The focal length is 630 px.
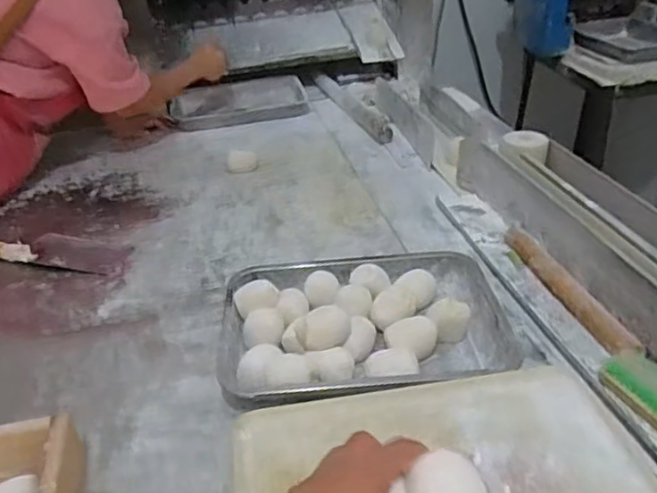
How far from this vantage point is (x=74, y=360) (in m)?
0.823

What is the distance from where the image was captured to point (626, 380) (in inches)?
28.80

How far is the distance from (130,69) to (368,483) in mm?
1128

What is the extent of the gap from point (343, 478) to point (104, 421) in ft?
1.291

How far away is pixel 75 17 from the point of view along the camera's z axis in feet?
4.008

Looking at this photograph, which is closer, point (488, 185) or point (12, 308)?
point (12, 308)

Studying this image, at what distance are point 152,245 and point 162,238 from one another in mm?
25

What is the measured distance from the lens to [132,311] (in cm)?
92.3

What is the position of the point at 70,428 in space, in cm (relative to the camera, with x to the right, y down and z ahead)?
(-26.7, 18.8, 63.3)

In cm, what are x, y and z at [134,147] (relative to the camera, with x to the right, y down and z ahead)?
(-48.0, -24.4, 152.3)

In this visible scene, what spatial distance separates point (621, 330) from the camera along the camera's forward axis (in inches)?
31.74

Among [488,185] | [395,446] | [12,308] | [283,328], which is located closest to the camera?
[395,446]

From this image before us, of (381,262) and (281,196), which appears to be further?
(281,196)

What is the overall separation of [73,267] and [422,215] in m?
0.618

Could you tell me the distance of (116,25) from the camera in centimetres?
127.6

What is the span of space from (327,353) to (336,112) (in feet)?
3.227

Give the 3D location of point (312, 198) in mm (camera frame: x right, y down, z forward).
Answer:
(-31, -92, 1215)

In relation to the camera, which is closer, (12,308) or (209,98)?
(12,308)

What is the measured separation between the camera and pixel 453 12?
220.7 cm

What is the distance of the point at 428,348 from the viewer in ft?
2.560

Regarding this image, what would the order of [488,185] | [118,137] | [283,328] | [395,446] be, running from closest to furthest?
1. [395,446]
2. [283,328]
3. [488,185]
4. [118,137]

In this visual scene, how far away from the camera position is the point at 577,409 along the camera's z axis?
59.9cm

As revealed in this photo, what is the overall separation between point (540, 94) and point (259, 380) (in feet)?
5.860
